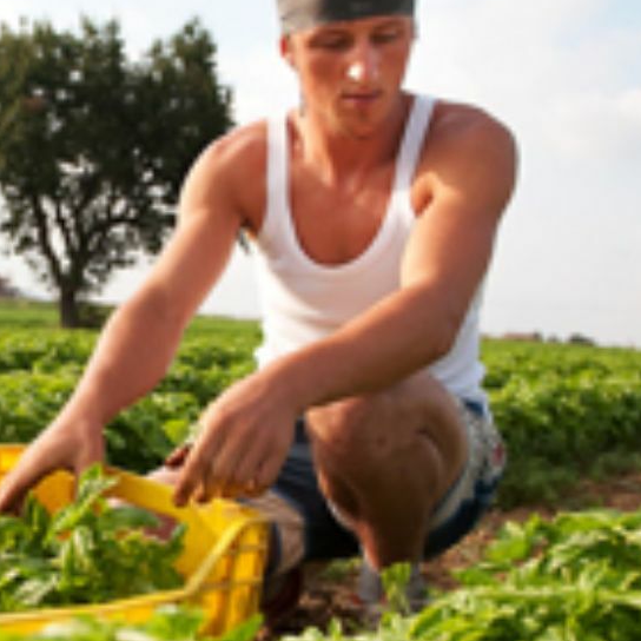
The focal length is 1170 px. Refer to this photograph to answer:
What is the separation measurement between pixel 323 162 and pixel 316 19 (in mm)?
456

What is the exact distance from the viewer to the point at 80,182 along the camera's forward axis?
103 feet

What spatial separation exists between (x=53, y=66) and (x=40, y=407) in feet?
90.6

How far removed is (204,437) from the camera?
84.1 inches

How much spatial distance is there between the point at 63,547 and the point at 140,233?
30497 millimetres

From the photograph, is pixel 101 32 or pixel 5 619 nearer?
pixel 5 619

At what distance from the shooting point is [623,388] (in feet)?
32.5

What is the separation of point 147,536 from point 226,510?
0.19m

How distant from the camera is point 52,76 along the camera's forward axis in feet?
102

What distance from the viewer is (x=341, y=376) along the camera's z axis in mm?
2354

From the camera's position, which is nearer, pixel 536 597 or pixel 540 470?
pixel 536 597

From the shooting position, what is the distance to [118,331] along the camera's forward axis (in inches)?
114

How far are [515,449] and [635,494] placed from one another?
823 millimetres

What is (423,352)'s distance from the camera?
253 cm

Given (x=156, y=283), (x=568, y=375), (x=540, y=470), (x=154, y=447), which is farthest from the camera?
(x=568, y=375)

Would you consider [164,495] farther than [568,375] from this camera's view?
No

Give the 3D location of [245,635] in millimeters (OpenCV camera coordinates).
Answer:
(-95, 399, 1479)

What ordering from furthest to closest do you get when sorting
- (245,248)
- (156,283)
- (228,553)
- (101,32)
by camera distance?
1. (101,32)
2. (245,248)
3. (156,283)
4. (228,553)

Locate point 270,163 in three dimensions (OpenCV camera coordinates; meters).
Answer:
(-0.14, -0.44, 3.23)

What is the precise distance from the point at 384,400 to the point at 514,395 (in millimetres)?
5606

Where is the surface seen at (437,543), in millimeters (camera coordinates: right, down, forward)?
(332, 632, 3313)

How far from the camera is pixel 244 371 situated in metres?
8.62

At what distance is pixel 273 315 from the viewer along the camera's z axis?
133 inches
